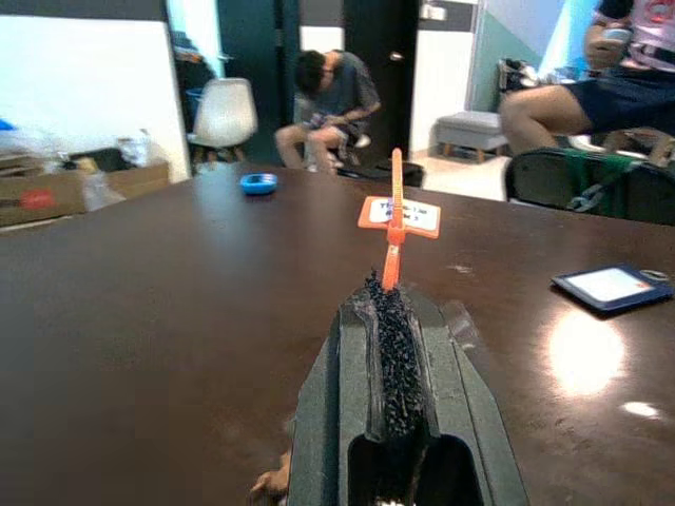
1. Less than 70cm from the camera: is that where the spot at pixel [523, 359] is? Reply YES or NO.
YES
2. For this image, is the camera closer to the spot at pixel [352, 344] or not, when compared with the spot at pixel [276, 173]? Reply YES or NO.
YES
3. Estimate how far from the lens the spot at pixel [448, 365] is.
7.8cm
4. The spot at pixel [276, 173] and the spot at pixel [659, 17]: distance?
97.3cm
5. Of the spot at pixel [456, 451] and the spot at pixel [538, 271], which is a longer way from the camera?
The spot at pixel [538, 271]
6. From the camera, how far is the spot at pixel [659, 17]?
100.2cm
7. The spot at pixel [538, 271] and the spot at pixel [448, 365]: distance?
43.2cm
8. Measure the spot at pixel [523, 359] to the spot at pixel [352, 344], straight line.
29.7cm
